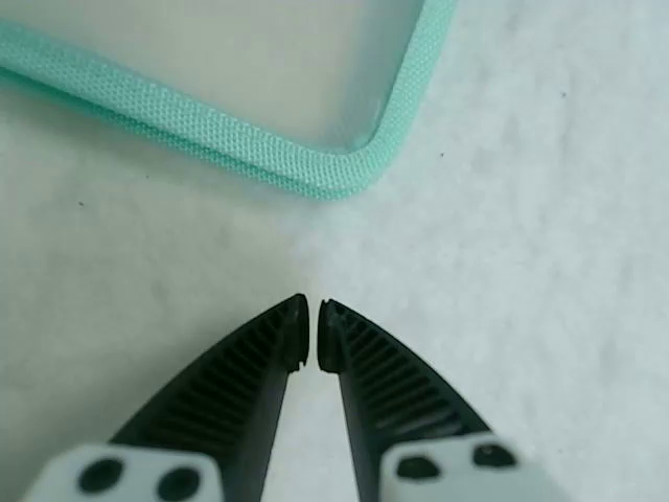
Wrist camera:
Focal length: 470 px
Input: Depth estimate for the spot at pixel (601, 18), please. Use millimetres. Just the number.
Output: 205
Input: From the viewpoint of this shot, is the spot at pixel (140, 77) under 70 millimeters away? (Y/N)
Output: N.
Input: By how much does the camera's distance to the spot at pixel (482, 233) exceed its distance to the spot at pixel (166, 301) (millimetres)? Just the number.
Output: 29
Input: Guess how far the spot at pixel (235, 450) is from the lens. Use millimetres. Just the number.
Output: 87
Input: If I'm looking through this camera, how far away is the spot at pixel (591, 479) (millimetres)? Just the number.
Output: 194
